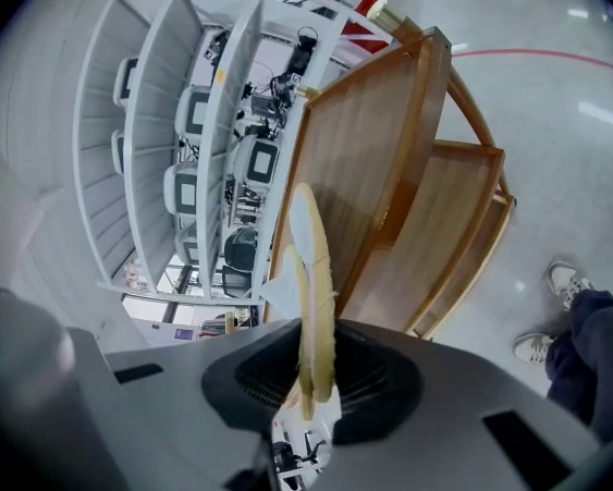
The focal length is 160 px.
### Which lies at a shorter distance from the camera: the surface at (191,129) or the surface at (193,306)?
surface at (191,129)

### I need to know which is nearer the camera, the surface at (278,158) or the surface at (400,293).
surface at (400,293)

### How far does the surface at (385,226) lie from the point of view of this shot in centimetres?
10.5

### Find the depth of the surface at (441,267). Measure in centimetres.
24.1

### What's the depth to the surface at (295,167) in centimetres?
32.9

